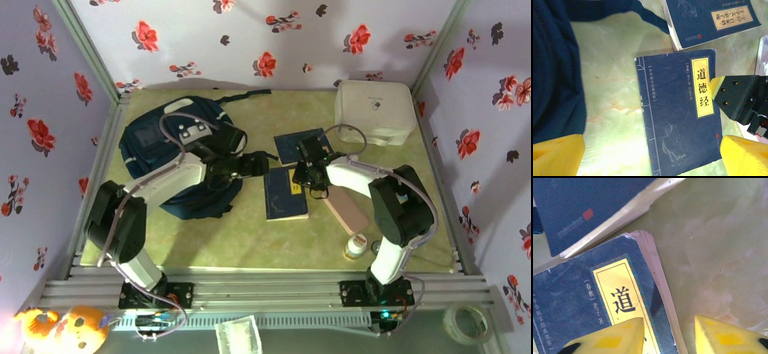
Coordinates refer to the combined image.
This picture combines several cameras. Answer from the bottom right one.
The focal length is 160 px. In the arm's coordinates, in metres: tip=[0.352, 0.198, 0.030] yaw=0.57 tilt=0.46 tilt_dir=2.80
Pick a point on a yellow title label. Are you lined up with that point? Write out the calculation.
Yellow title label: at (611, 289)
Where the gripper would land: (670, 321)
Offset right in the image ~ -0.037 m
Offset up in the image ~ 0.019 m
Image right, in the arm's axes = (cos(yaw), sin(yaw)) = (cos(0.57), sin(0.57)) = (0.842, 0.540)
Image up, in the arm's axes = (-sin(yaw), cos(yaw)) = (-0.540, 0.842)
Move = offset right * image right + offset up * image up = -0.037 * (0.842, 0.540) + 0.019 * (-0.540, 0.842) = (-0.041, -0.004) m
Target = tip + move = (0.352, 0.198) + (-0.041, -0.004) = (0.311, 0.194) m
Distance to move = sqrt((-0.041)**2 + (-0.004)**2) = 0.041 m
Lined up (within 0.02 m)? 0.041 >= 0.02, so no
